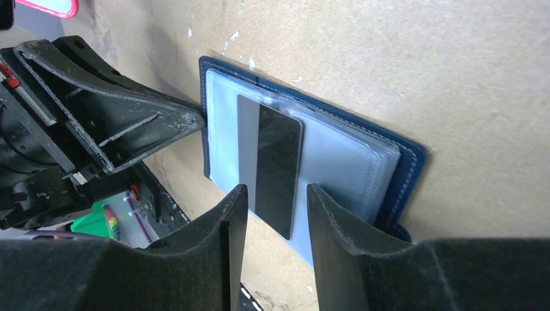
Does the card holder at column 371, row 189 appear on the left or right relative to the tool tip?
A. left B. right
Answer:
B. right
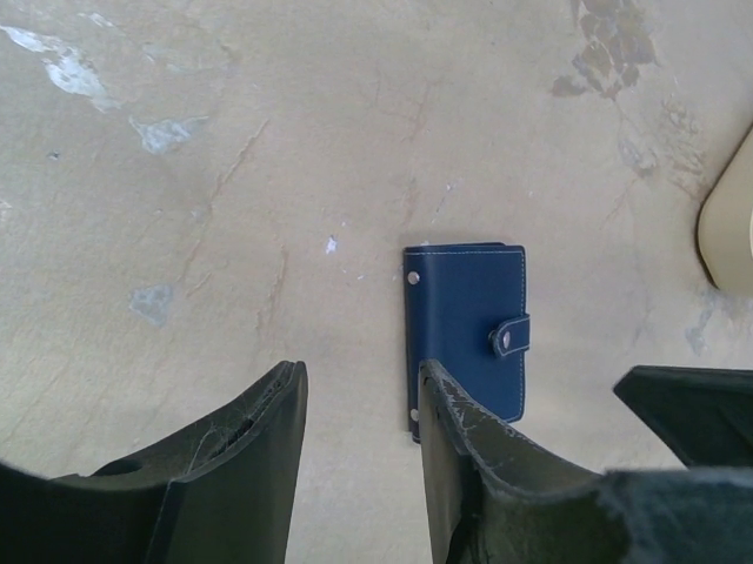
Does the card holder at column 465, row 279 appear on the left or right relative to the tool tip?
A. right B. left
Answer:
A. right
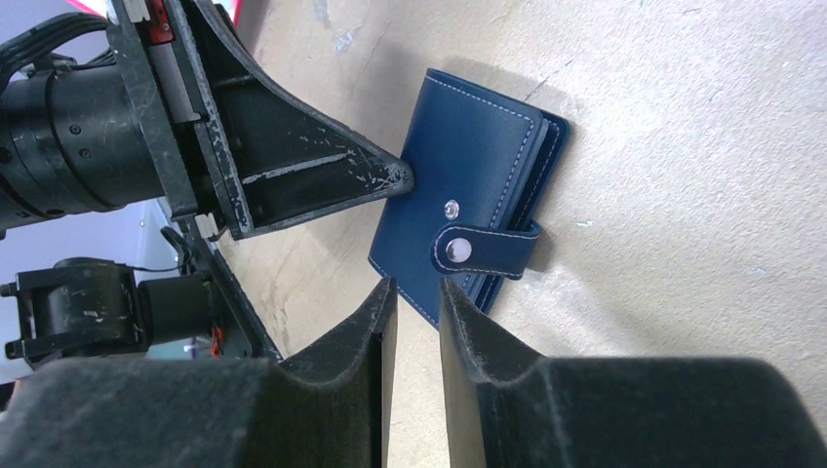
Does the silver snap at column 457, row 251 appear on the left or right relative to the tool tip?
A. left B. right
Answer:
B. right
